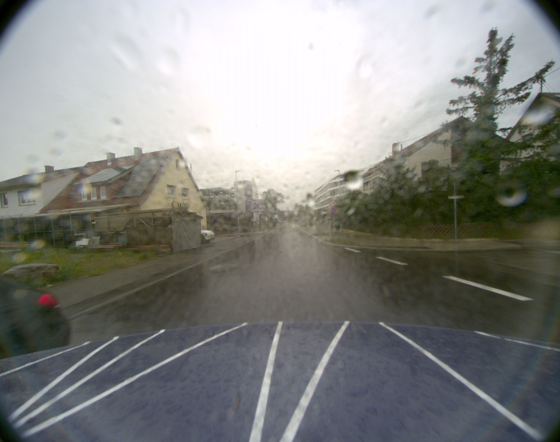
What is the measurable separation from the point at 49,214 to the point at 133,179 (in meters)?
6.60

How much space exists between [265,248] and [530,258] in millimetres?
12009

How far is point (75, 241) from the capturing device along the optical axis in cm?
1283

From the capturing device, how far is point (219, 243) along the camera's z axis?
55.8 feet

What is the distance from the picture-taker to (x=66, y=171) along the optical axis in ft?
74.9

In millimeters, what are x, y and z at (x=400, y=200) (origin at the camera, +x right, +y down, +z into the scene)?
(8247, -1555, 13554)

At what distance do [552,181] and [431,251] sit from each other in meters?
5.59

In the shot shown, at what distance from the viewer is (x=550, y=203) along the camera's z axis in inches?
404

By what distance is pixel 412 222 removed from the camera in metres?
11.4

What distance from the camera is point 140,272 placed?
7.36 metres

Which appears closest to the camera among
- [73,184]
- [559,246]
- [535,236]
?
[559,246]

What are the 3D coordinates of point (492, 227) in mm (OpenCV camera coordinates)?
(10808, 229, 10038)

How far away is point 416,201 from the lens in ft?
37.5

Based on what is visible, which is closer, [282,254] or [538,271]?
[538,271]

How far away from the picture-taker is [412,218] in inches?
449

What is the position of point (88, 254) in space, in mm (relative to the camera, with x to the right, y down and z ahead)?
(-10456, 1688, 10698)

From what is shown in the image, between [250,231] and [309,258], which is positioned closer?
[309,258]

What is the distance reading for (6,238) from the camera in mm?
14732

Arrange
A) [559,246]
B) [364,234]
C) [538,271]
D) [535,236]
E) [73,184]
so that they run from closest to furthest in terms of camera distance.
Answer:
[538,271]
[559,246]
[535,236]
[364,234]
[73,184]

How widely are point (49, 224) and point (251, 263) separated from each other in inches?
608

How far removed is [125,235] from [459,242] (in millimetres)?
18768

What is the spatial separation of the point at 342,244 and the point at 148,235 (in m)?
11.8

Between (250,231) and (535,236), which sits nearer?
(535,236)
